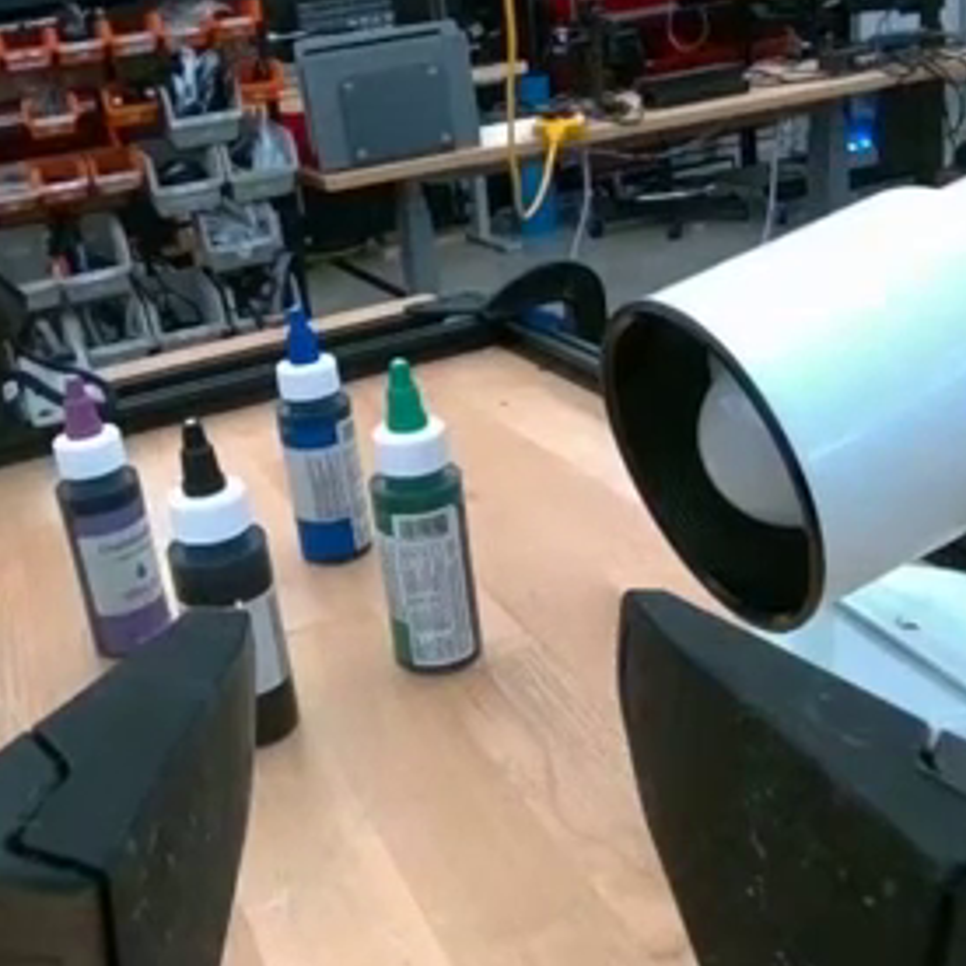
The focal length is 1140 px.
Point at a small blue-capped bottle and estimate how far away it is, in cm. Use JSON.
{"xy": [313, 404], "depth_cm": 51.3}
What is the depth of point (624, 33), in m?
3.17
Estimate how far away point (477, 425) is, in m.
0.68
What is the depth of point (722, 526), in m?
0.37
